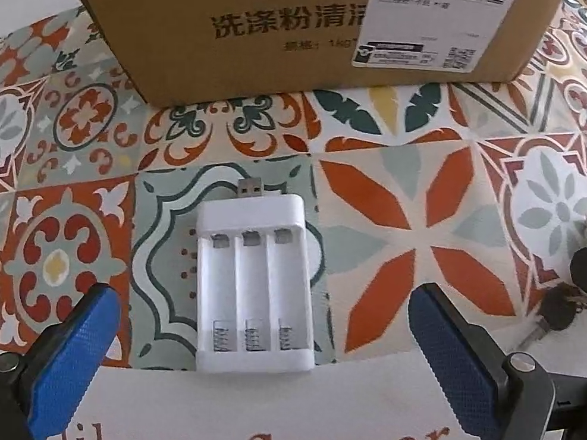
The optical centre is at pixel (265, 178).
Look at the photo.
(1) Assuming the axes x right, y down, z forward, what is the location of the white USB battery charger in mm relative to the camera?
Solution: (-5, 23, 158)
